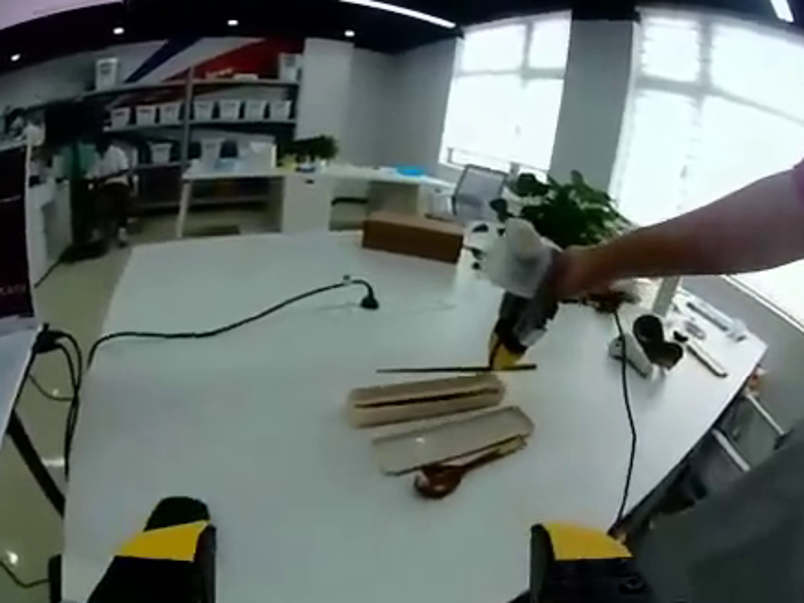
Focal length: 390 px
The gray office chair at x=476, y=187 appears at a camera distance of 3097mm.
